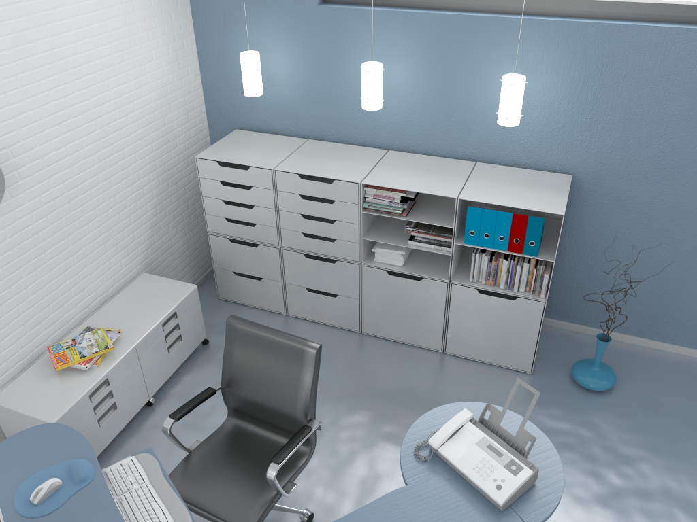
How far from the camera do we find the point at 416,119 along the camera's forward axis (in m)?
3.80

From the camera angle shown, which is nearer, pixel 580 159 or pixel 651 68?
pixel 651 68

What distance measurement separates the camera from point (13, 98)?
2.89 m

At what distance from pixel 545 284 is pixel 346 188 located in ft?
4.19

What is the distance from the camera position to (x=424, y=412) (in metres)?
3.55

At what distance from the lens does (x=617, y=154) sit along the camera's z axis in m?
3.46

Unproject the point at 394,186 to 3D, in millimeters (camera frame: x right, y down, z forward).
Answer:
(266, -431, 3488)

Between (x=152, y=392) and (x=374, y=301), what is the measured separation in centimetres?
149

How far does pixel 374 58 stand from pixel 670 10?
161 cm

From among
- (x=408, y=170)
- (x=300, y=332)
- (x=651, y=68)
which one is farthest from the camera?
(x=300, y=332)

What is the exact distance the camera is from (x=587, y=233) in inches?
148

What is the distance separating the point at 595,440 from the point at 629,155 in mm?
1618

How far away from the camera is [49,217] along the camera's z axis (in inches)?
127

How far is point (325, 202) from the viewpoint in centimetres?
394

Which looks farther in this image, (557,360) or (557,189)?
(557,360)

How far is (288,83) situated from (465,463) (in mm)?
2741

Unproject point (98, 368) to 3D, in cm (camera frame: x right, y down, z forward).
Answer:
(-133, 57, 321)

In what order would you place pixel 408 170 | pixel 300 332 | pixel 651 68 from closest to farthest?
pixel 651 68 < pixel 408 170 < pixel 300 332

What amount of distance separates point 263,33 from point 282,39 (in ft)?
0.46

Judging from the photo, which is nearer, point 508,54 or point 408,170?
point 508,54

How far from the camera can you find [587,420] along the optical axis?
11.4 ft

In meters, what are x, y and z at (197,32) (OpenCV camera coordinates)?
(-1.02, -1.54, 4.07)

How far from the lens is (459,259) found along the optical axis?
3825 mm
